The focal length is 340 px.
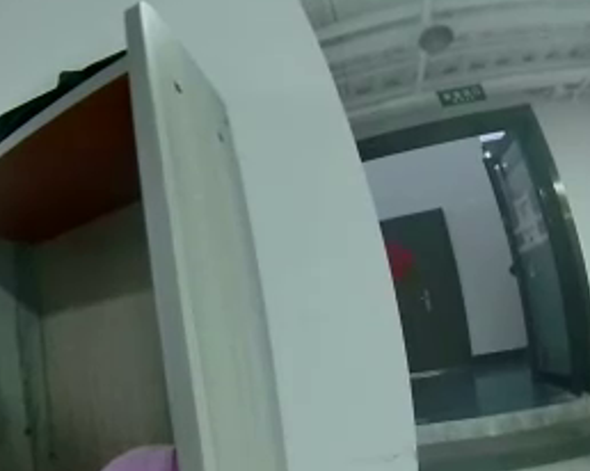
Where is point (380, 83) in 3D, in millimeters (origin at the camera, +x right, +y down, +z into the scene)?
(657, -1120, 2646)

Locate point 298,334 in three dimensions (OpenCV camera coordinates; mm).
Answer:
(4, 70, 243)

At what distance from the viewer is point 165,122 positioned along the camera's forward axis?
158 mm

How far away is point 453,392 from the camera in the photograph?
294.9 cm

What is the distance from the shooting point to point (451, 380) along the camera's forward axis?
311.7 centimetres

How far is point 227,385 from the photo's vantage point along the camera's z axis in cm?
14.6

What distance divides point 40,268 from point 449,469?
9.683 feet

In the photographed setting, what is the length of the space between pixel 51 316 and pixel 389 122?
10.161ft

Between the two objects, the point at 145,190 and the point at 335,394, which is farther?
the point at 335,394

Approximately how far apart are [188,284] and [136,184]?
178 millimetres

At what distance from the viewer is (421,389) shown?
3077 mm

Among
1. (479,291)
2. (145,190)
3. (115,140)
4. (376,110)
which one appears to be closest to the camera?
(145,190)

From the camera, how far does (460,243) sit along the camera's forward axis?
133.28 inches

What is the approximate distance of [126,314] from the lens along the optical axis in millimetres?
276

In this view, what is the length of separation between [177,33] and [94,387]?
0.380 meters

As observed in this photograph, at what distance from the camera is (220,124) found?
265 millimetres

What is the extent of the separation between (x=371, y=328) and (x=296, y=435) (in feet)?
0.305

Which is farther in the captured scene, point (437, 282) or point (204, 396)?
point (437, 282)

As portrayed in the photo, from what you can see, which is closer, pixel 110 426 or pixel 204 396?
pixel 204 396

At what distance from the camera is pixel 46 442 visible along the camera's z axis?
0.247m

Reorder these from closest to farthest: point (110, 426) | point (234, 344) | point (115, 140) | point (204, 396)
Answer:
point (204, 396) → point (234, 344) → point (115, 140) → point (110, 426)

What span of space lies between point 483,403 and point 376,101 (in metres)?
2.572

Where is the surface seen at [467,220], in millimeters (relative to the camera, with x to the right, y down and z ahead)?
(1655, -185, 3412)
